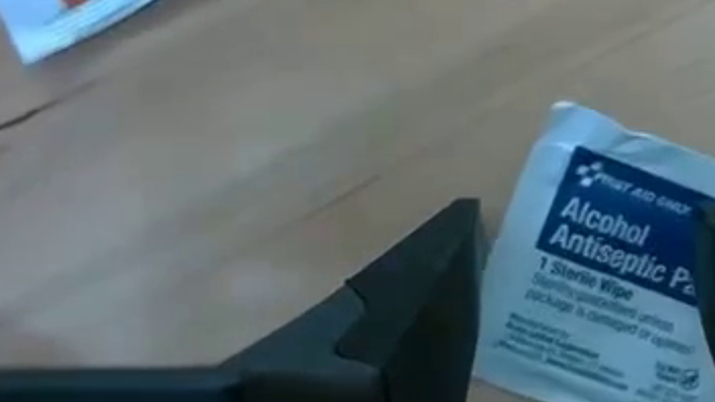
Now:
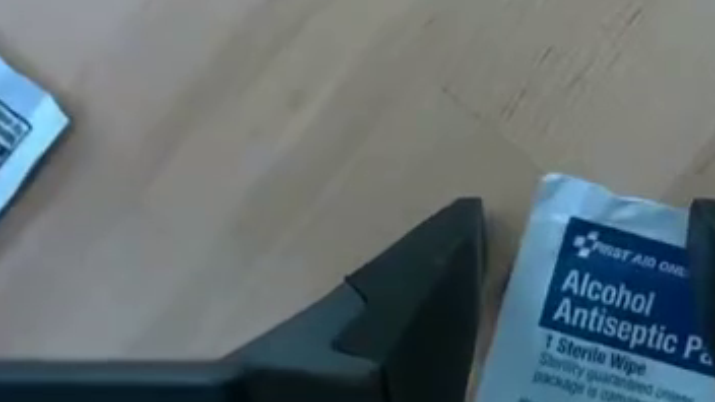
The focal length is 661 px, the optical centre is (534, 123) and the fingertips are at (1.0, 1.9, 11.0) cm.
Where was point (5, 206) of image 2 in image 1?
out of view
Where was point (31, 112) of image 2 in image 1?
out of view
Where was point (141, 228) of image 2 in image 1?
[403, 9]
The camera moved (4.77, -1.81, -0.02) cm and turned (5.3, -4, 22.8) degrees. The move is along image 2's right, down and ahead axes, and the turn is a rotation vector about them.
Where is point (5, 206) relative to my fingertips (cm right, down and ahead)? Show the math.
Same point in image 1: out of view, so can't triangulate
Estimated depth ≈ 10.6 cm
Right of the camera = (x - centre x) * depth / focal length = (5 - 534) * 10.6 / 661 = -8.5 cm
Down from the camera = (y - centre y) * depth / focal length = (206 - 123) * 10.6 / 661 = 1.3 cm
From the fingertips = (right, down, depth) - fingertips = (-8.5, 1.3, 10.6) - (1.0, 1.9, 11.0) = (-9.5, -0.6, -0.4) cm
Is that point where the fingertips would close? no
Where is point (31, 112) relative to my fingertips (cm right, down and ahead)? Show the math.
Same point in image 1: out of view, so can't triangulate
Estimated depth ≈ 10.7 cm
Right of the camera ≈ -8.3 cm
Down from the camera ≈ -0.2 cm
From the fingertips = (right, down, depth) - fingertips = (-8.3, -0.2, 10.7) - (1.0, 1.9, 11.0) = (-9.3, -2.1, -0.3) cm
Is that point where the fingertips would close? no
